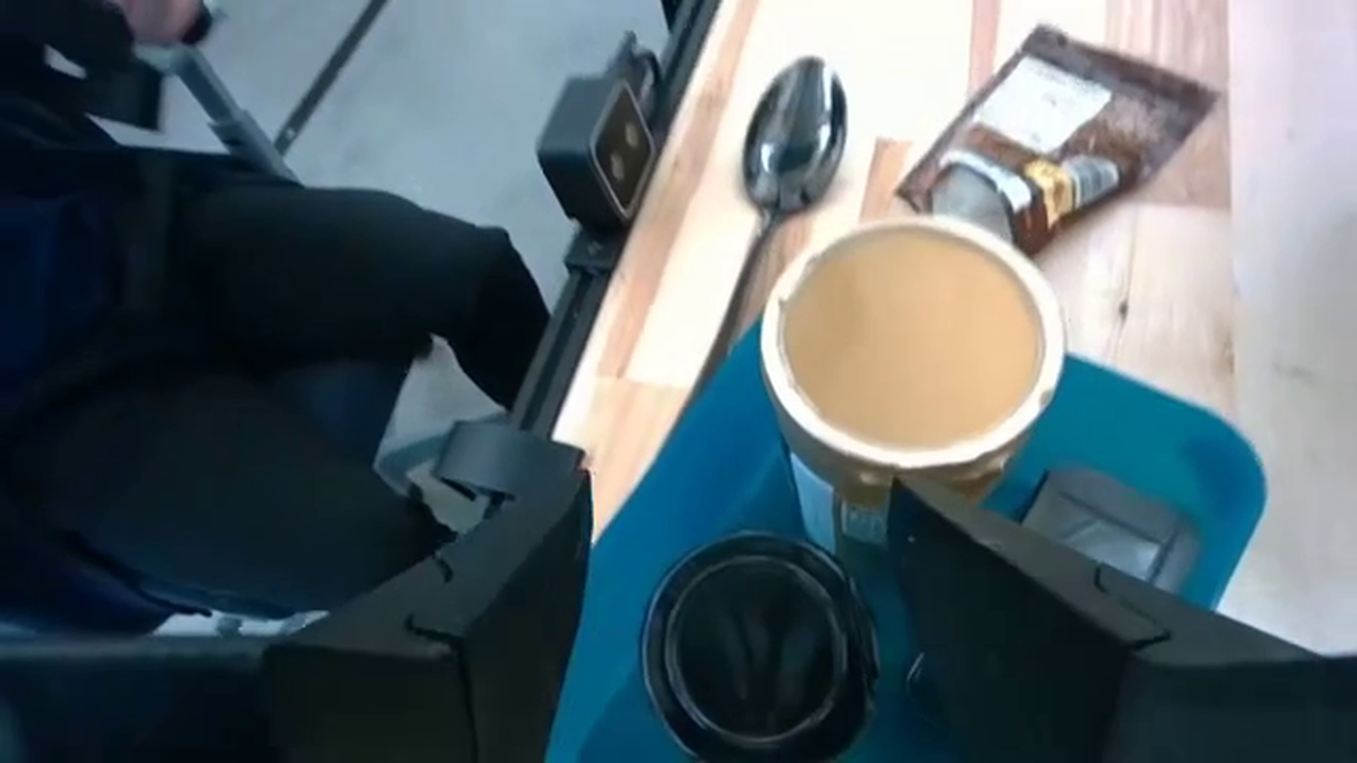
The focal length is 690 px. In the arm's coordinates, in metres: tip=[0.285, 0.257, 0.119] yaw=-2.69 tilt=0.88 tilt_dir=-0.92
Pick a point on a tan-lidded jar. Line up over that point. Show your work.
Tan-lidded jar: pixel (912, 340)
Spot straight below the gripper: (763, 543)
Gap right in the picture ≈ 0.033 m
Gap up in the picture ≈ 0.038 m
Picture right, in the arm's axes = (cos(yaw), sin(yaw)) = (cos(-2.69), sin(-2.69)) = (-0.900, -0.436)
Picture up, in the arm's axes = (-sin(yaw), cos(yaw)) = (0.436, -0.900)
Move = gap right × picture right + gap up × picture up = 0.033 × (-0.900, -0.436) + 0.038 × (0.436, -0.900) = (-0.013, -0.049) m
Target = tip + move = (0.285, 0.257) + (-0.013, -0.049) = (0.272, 0.208) m
Distance to move = √((-0.013)² + (-0.049)²) = 0.051 m
Already lined up (within 0.02 m)? 0.051 ≥ 0.02, so no
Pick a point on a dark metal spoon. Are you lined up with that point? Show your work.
Dark metal spoon: pixel (798, 123)
Spot straight below the gripper: (763, 543)
Gap right in the picture ≈ 0.016 m
Gap up in the picture ≈ 0.198 m
Picture right, in the arm's axes = (cos(yaw), sin(yaw)) = (cos(-2.69), sin(-2.69)) = (-0.900, -0.436)
Picture up, in the arm's axes = (-sin(yaw), cos(yaw)) = (0.436, -0.900)
Move = gap right × picture right + gap up × picture up = 0.016 × (-0.900, -0.436) + 0.198 × (0.436, -0.900) = (0.072, -0.185) m
Target = tip + move = (0.285, 0.257) + (0.072, -0.185) = (0.357, 0.072) m
Distance to move = √(0.072² + (-0.185)²) = 0.199 m
Lined up (within 0.02 m)? 0.199 ≥ 0.02, so no
